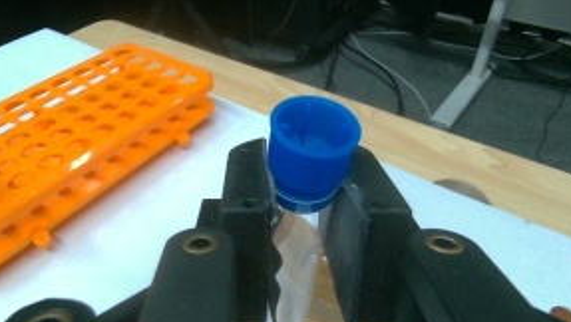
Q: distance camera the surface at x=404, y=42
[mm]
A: 1923
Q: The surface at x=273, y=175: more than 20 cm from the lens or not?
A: No.
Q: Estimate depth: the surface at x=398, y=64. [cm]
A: 177.6
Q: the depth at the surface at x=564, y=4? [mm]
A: 1393
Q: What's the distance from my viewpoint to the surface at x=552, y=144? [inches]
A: 54.3
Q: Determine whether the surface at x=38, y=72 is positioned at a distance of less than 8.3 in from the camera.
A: No.
